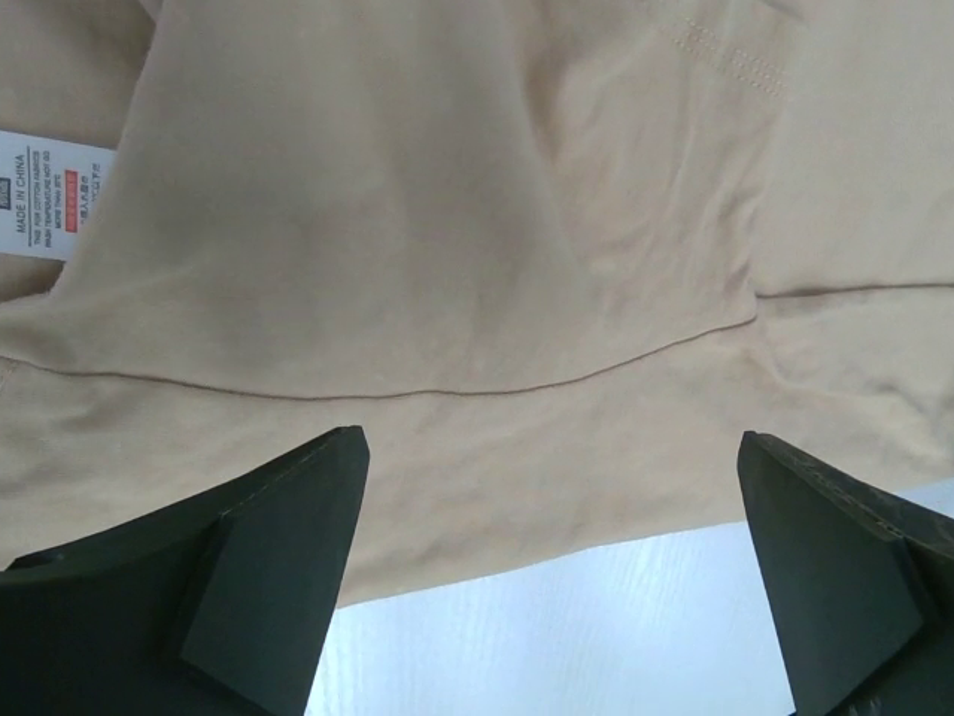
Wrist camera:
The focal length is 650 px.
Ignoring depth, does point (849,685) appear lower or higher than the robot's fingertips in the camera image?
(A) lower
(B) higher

(A)

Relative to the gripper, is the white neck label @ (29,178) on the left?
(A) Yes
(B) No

(A)

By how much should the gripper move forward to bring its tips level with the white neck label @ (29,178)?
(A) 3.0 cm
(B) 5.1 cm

(A)

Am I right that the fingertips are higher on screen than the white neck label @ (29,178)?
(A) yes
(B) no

(B)

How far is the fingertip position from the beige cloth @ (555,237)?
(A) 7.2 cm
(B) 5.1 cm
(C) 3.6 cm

(A)

